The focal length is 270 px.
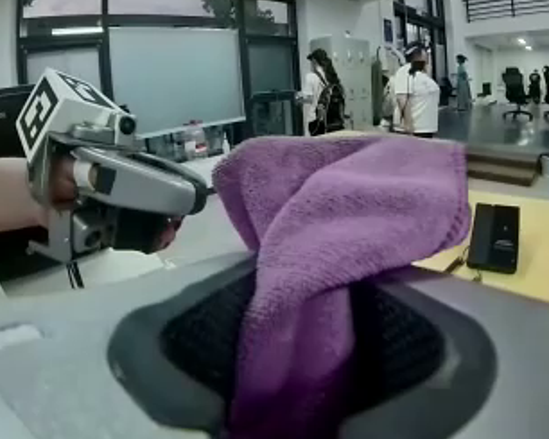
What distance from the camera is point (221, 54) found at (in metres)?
2.921

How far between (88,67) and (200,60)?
125.9cm

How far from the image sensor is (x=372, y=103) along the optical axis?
3778 mm

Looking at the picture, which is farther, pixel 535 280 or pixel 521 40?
pixel 521 40

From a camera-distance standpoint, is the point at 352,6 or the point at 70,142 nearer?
the point at 70,142

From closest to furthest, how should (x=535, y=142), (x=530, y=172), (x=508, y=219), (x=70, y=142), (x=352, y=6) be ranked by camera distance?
(x=70, y=142) < (x=508, y=219) < (x=530, y=172) < (x=535, y=142) < (x=352, y=6)

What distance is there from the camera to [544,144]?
250.2 centimetres

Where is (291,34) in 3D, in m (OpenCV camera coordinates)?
(0.203, -2.627, 3.287)

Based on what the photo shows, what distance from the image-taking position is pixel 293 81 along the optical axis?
360.6 cm

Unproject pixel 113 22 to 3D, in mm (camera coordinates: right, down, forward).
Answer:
(-1794, -1911, 2163)

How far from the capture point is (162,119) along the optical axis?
288.1 cm

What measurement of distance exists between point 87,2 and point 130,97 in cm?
113.5

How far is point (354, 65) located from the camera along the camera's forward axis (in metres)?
3.298

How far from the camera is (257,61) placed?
3194 millimetres

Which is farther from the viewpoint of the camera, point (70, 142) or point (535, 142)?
point (535, 142)

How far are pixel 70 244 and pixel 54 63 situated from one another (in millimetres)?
3142

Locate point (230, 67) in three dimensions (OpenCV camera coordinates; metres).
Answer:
(-0.604, -1.878, 3.050)

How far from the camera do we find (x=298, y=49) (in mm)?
3391

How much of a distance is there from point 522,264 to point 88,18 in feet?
11.873

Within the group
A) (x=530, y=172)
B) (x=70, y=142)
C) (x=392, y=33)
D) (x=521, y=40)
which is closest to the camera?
(x=70, y=142)

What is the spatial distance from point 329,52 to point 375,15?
6.352 ft

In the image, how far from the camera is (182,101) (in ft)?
9.553

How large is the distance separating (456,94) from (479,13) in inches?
112.16
